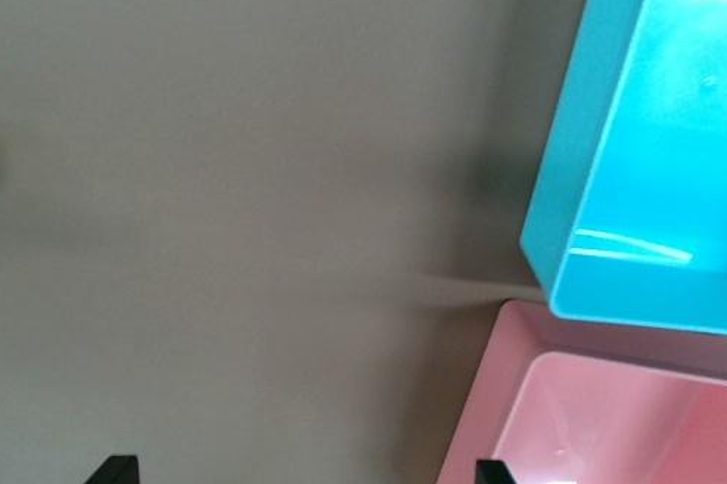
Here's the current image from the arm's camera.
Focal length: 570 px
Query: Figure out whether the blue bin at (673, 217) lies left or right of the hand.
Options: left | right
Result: right
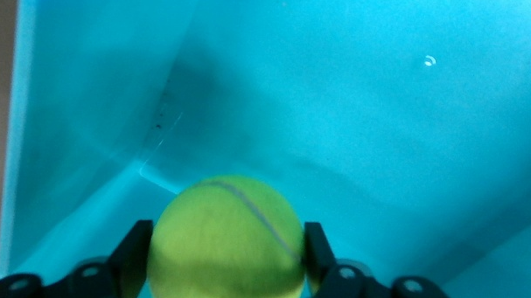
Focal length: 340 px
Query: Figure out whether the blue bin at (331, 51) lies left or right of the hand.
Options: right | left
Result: right
